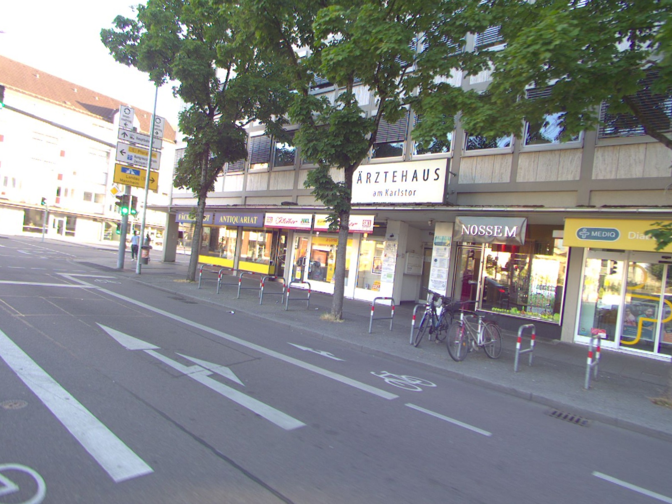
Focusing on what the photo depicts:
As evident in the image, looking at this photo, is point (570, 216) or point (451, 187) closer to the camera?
point (570, 216)

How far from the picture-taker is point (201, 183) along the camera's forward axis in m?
15.3

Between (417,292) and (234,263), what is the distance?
30.3 feet

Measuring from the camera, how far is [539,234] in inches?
463

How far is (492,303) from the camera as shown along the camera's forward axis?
16931 millimetres

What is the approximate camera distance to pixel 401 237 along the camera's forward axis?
14.8 metres

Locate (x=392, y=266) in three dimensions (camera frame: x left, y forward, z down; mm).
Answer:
(-1970, 14687, 491)

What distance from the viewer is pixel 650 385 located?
304 inches

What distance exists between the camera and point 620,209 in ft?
30.0

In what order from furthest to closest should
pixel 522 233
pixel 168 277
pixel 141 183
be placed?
pixel 141 183, pixel 168 277, pixel 522 233

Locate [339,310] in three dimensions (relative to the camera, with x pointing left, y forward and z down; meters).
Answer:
(-0.08, 10.63, 1.44)

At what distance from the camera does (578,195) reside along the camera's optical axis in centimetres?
1138

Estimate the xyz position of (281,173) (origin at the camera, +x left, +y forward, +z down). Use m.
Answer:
(2.50, 18.78, -3.44)

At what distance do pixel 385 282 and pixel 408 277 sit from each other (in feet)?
5.09

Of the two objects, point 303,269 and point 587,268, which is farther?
point 303,269

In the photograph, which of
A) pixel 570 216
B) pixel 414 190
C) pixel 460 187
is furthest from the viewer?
pixel 460 187

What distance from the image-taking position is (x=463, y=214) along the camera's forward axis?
11487mm

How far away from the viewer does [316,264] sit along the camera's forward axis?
62.2ft

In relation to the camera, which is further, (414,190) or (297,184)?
(297,184)

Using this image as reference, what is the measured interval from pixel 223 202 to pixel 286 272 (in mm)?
6141

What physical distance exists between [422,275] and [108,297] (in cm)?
1092

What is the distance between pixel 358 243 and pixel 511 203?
5.48m

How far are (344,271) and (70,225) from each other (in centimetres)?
6494
